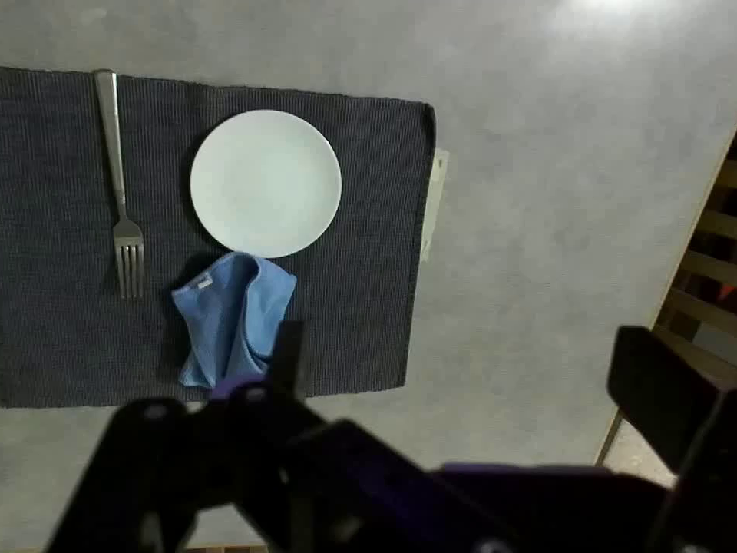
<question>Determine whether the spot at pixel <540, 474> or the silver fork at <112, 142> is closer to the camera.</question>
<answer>The spot at pixel <540, 474>.</answer>
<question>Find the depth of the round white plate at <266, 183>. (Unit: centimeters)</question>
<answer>52.9cm.</answer>
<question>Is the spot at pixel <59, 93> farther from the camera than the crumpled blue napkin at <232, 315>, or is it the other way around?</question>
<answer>The crumpled blue napkin at <232, 315>.</answer>
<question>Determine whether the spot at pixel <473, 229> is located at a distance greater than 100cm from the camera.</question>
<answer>No.</answer>
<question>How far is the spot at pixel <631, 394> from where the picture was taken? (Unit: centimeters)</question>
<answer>15.0cm.</answer>
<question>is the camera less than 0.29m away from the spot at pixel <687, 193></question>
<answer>No.</answer>
